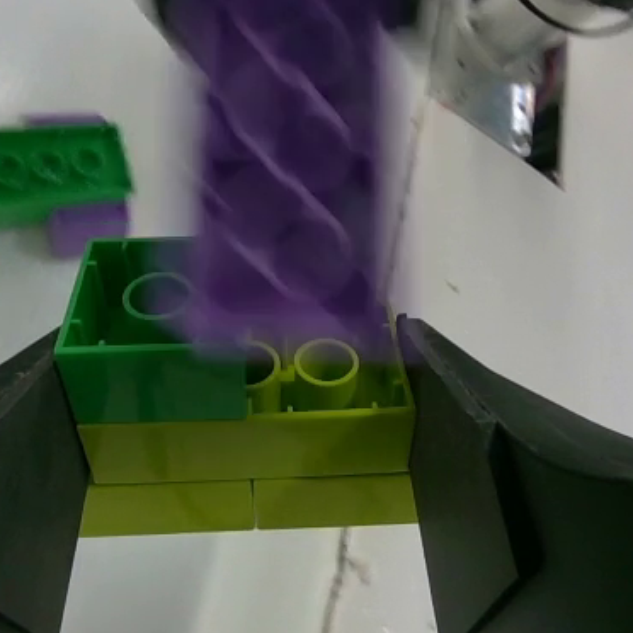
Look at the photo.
Which way, up or down in the image, would the small green brick at (x=208, y=506) have to slide to end up at the purple brick at (x=75, y=225)?
up
What depth direction, closer to the camera or farther from it, takes the green lego at (x=14, y=174) to the small green brick at (x=208, y=506)?
closer
Relative to the green lego at (x=14, y=174), tell me if the small green brick at (x=208, y=506) is right or left in the image.
right
From the camera's view, to reach the purple brick at (x=75, y=225), which way must the small green brick at (x=208, y=506) travel horizontally?
left
Measured from the camera, is the small green brick at (x=208, y=506) closer or farther than the purple brick at (x=75, y=225)?
closer
To get the small green brick at (x=208, y=506) to the green lego at (x=14, y=174), which way does it have to go in the frame: down or up?
up
